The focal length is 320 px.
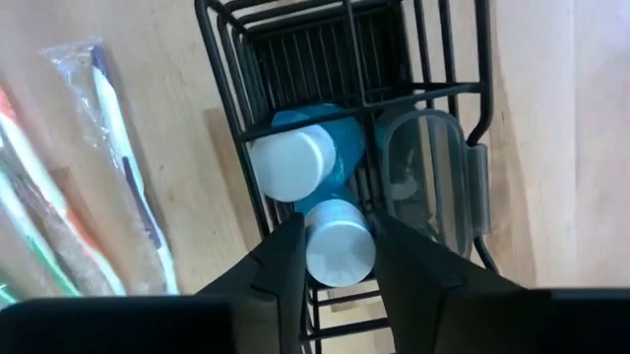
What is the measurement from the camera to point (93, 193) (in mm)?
195

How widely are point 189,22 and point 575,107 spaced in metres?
0.23

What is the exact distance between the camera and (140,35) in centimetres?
17.3

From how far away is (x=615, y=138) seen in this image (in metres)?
0.20

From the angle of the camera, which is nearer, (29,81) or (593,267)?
(29,81)

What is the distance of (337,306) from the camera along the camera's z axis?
0.23 m

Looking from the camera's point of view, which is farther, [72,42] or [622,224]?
[622,224]

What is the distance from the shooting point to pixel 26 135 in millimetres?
184

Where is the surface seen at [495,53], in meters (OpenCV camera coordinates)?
(0.106, -0.070, 0.184)

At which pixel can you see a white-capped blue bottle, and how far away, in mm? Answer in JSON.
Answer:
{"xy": [338, 239], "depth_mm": 96}

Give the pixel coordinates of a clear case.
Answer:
(427, 182)

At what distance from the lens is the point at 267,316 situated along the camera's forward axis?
4.7 cm

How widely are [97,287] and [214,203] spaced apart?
99 millimetres

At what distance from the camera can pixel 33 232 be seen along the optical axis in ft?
0.65

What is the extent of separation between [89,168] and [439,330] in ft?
0.68

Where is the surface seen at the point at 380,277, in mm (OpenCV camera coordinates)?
(20, 31, 94)

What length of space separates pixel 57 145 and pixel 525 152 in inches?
11.21

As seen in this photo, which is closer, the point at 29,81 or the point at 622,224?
the point at 29,81

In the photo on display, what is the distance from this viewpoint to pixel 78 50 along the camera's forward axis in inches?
6.82
